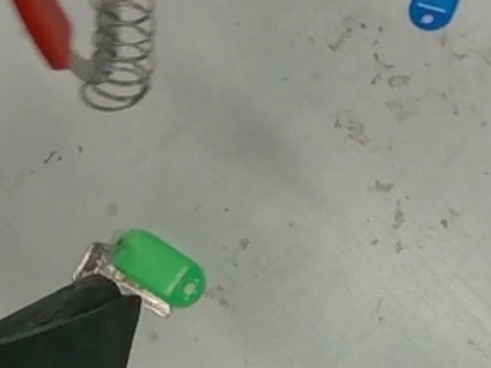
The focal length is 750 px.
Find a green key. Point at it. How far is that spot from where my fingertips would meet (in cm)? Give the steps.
Where the fingertips would meet: at (342, 288), depth ≈ 14.9 cm
Green key: at (153, 266), depth ≈ 33.7 cm
Forward = object depth - fingertip depth = 33.7 - 14.9 = 18.8 cm
Right of the fingertips ≈ -8.9 cm
Down from the fingertips ≈ 1.3 cm
Distance = sqrt(forward^2 + right^2 + down^2) = sqrt(18.8^2 + (-8.9)^2 + 1.3^2) = 20.8 cm
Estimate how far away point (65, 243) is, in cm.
35.4
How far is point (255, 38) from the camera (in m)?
0.381
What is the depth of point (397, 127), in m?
0.349
